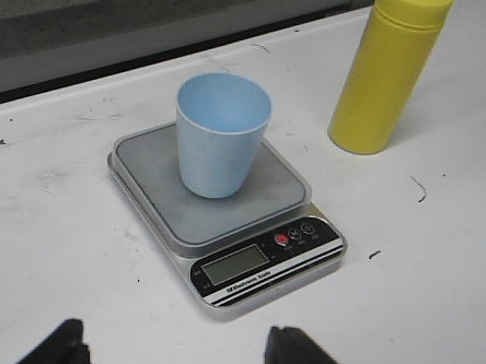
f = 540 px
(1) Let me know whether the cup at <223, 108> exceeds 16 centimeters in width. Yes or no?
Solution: No
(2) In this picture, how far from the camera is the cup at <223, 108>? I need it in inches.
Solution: About 17.8 inches from the camera.
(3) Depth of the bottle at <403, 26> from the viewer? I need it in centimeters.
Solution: 46.1 centimeters or so.
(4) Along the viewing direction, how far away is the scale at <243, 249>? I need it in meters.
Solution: 0.446 meters, roughly.
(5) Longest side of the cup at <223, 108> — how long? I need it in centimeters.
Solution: It comes to about 10.1 centimeters.
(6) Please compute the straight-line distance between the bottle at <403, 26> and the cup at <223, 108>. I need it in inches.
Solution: ~6.7 inches
